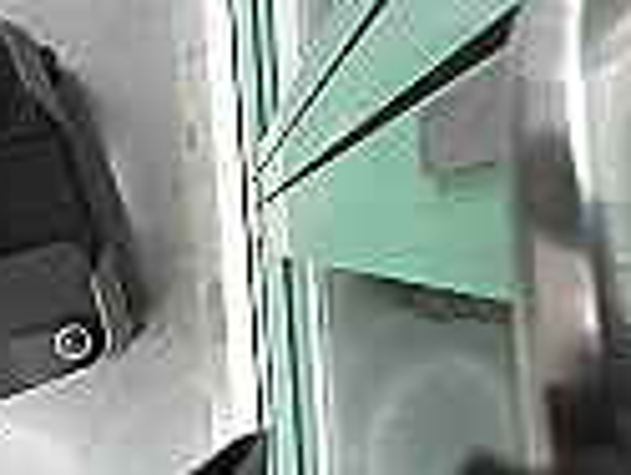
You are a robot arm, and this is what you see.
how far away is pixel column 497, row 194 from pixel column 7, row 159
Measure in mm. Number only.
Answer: 885
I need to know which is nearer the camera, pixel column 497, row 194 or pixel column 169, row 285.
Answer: pixel column 497, row 194
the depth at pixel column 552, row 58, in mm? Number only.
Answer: 69
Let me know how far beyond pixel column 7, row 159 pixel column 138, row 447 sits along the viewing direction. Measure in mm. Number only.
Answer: 262
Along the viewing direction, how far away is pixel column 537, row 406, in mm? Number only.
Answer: 74
